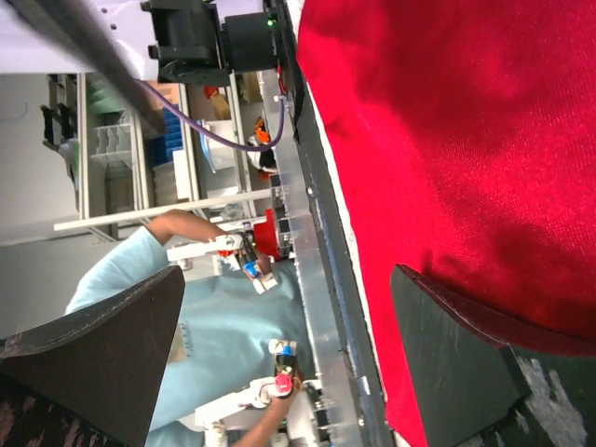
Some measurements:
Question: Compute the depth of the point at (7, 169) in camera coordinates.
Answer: 2.40 metres.

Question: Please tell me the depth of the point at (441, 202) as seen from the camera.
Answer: 0.12 metres.

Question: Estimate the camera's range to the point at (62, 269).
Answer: 2.38 metres.

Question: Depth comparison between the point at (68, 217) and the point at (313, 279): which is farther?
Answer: The point at (68, 217).

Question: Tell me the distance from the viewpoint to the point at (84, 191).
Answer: 2.11 metres.

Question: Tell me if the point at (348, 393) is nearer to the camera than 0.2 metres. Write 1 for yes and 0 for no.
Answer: 0

